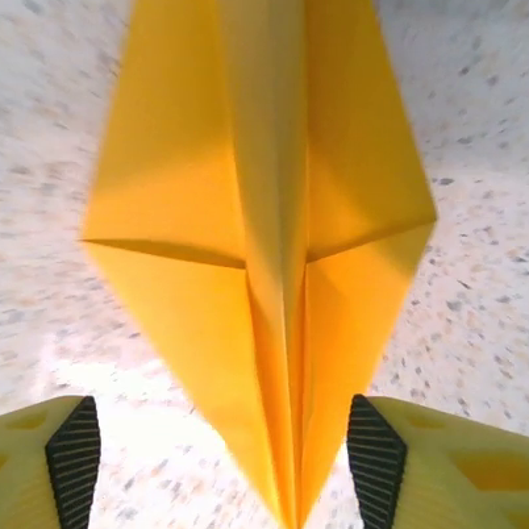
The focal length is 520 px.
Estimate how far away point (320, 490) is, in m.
0.175
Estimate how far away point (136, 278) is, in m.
0.172
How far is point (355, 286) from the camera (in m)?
0.161
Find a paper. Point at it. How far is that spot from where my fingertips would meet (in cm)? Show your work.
Where the fingertips would meet: at (224, 421), depth ≈ 9.3 cm
Paper: at (259, 219), depth ≈ 15.7 cm
Forward = object depth − fingertip depth = 15.7 − 9.3 = 6.4 cm
Right of the fingertips ≈ 1.2 cm
Down from the fingertips ≈ -3.8 cm
Total distance = √(forward² + right² + down²) = √(6.4² + 1.2² + (-3.8)²) = 7.5 cm
